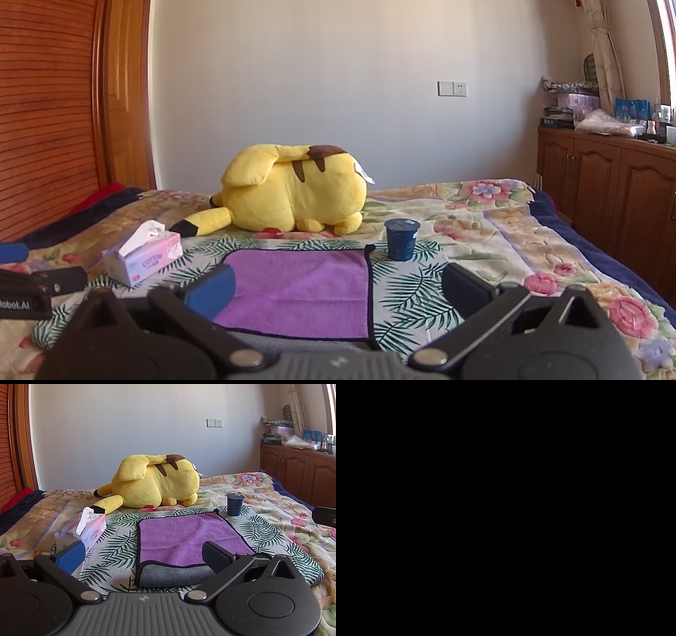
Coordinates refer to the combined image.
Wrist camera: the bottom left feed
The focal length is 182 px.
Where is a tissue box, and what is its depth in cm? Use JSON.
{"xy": [84, 533], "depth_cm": 40.6}
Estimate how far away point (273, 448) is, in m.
1.378
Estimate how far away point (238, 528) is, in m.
0.472
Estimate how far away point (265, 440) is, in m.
1.486
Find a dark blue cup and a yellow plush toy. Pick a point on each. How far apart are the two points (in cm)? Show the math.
Dark blue cup: pixel (235, 504), depth: about 53.6 cm
Yellow plush toy: pixel (155, 484), depth: about 71.0 cm
Difference across the image: about 26.2 cm
Depth difference = 71.0 - 53.6 = 17.4 cm
Distance = sqrt(difference across the image^2 + depth difference^2) = sqrt(26.2^2 + 17.4^2) = 31.5 cm
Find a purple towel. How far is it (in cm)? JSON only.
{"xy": [182, 536], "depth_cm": 45.5}
